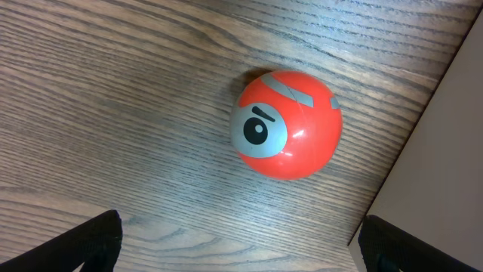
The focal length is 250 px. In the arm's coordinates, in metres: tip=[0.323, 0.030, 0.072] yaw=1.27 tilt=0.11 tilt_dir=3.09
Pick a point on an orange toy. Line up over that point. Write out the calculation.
Orange toy: at (285, 119)
Where the gripper would land: (244, 145)
Error right in the image: about 0.018 m
Error up in the image: about 0.035 m
Image right, in the arm's axes = (cos(yaw), sin(yaw)) = (cos(1.27), sin(1.27)) = (0.296, 0.955)
Image up, in the arm's axes = (-sin(yaw), cos(yaw)) = (-0.955, 0.296)
Move = error right * image right + error up * image up = 0.018 * (0.296, 0.955) + 0.035 * (-0.955, 0.296) = (-0.028, 0.028) m
Target = tip + move = (0.323, 0.030) + (-0.028, 0.028) = (0.295, 0.058) m
Distance to move = sqrt((-0.028)^2 + 0.028^2) = 0.040 m
Already lined up (within 0.02 m)? 0.040 >= 0.02, so no
